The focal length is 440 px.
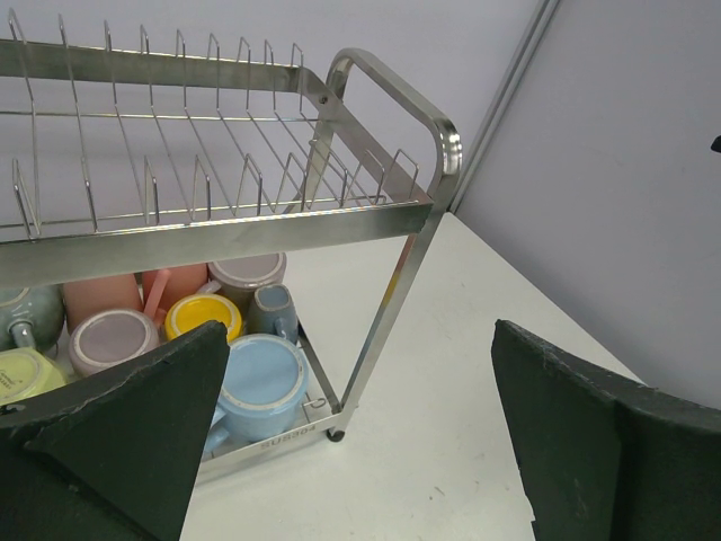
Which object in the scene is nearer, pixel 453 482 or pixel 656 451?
pixel 656 451

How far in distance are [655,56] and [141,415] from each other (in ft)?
2.886

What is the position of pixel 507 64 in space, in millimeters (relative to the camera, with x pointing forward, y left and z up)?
(864, -289, 414)

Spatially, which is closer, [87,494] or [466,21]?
[87,494]

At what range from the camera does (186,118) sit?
1.836 ft

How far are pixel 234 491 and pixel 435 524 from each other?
238 millimetres

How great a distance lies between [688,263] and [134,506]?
87.2 cm

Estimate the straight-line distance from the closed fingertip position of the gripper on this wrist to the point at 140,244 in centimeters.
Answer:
16.0

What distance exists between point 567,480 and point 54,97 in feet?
1.921

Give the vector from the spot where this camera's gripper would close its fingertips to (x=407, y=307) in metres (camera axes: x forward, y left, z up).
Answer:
(0.634, -0.082, -0.039)

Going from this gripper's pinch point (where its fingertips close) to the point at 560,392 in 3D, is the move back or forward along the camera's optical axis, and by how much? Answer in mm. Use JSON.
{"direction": "back", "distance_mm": 52}

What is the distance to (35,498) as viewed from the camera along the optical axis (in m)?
0.063

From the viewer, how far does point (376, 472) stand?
0.551m

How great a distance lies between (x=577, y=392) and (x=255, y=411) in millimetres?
387

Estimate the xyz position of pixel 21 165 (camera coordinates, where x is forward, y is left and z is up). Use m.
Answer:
(0.510, 0.396, 0.128)

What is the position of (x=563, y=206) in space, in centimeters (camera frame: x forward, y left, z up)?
(87.5, -40.4, 13.6)

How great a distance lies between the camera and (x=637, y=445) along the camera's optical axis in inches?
2.78

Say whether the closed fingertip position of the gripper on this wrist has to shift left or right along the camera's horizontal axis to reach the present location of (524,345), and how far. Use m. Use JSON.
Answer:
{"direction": "right", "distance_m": 0.045}

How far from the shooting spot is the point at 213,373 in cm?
13.4

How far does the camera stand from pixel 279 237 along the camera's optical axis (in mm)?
286

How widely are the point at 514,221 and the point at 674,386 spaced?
433 mm

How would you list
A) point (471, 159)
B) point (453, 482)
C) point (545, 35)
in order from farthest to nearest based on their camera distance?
point (471, 159)
point (545, 35)
point (453, 482)

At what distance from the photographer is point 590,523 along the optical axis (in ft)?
0.279

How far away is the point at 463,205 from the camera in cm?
108.0

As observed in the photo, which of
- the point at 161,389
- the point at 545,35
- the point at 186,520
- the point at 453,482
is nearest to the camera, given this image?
the point at 161,389

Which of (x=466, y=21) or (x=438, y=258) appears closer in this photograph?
(x=466, y=21)

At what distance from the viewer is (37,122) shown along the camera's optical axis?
1.629 feet
